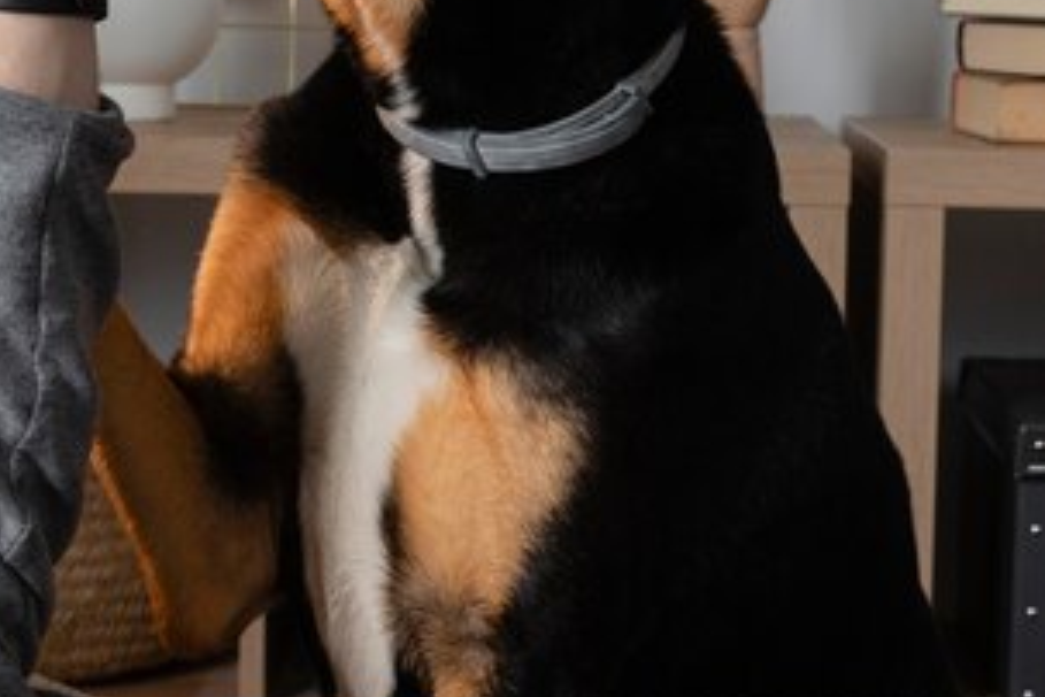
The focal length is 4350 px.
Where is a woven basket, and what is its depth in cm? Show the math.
Pixel: (98, 602)
Edge pixels: (94, 470), (98, 681)
Span in pixels = √((98 − 94)² + (681 − 470)²) = 211 px
True span ≈ 13.1 cm
Depth = focal length × true span ÷ span in pixels = 4350 × 13.1 ÷ 211 = 270.1 cm
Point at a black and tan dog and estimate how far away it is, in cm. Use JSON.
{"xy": [456, 201], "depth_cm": 173.7}
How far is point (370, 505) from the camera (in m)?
1.748
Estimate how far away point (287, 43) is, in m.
2.941
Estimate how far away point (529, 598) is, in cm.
170.2
